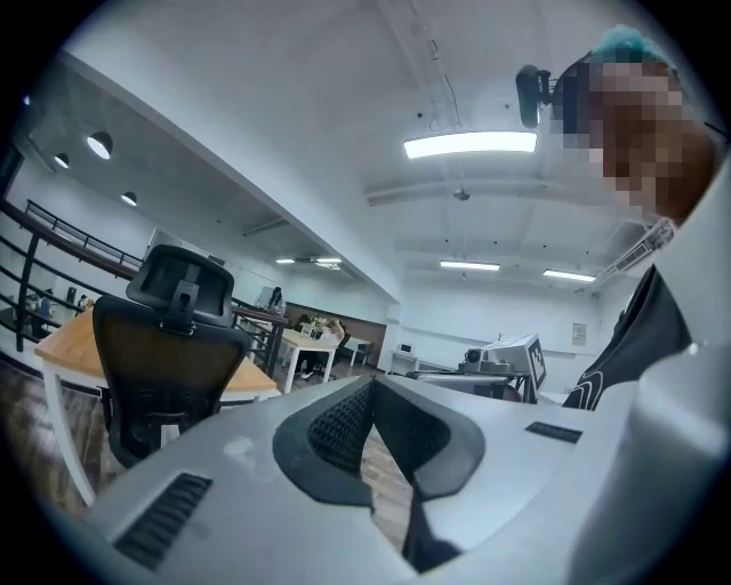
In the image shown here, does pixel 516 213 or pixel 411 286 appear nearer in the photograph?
pixel 516 213

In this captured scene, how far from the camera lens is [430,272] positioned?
4.77 meters

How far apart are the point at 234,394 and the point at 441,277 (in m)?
4.87

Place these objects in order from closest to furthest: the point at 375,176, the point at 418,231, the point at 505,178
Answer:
the point at 505,178, the point at 375,176, the point at 418,231

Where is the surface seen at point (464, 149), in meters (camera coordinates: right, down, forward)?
(0.848, -1.247, 1.134)

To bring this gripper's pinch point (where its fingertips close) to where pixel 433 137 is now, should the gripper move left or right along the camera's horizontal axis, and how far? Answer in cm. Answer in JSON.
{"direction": "right", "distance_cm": 55.6}

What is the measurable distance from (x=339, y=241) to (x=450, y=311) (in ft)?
10.88

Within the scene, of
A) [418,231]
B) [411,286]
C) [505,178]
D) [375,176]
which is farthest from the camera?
[411,286]

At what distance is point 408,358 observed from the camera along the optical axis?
13.459 feet

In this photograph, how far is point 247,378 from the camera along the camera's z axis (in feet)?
2.30

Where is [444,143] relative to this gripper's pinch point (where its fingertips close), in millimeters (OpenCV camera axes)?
(662, -1335, 1034)

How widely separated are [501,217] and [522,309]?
260.4cm

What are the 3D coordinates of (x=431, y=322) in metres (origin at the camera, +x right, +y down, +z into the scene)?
(1.667, 0.827, 4.312)

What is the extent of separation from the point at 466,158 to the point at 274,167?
2.39 meters

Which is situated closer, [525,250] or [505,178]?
[505,178]

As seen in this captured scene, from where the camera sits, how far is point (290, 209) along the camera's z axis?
178.1cm

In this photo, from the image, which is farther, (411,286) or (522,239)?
(411,286)

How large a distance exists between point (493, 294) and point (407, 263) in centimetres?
248.6

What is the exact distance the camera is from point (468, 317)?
13.088 ft

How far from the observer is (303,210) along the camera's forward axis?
1.95m

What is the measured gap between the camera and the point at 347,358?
15.192 feet

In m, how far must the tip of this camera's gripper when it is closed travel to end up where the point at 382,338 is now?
4.91

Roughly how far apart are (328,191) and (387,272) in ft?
7.59

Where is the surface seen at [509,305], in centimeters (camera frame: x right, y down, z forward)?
(363.5, 36.9, 365.7)

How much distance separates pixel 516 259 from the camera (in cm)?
314.6

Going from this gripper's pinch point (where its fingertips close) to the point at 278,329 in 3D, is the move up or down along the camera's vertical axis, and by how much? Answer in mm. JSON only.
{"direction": "down", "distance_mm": 394}

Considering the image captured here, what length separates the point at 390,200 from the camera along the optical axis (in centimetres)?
275.0
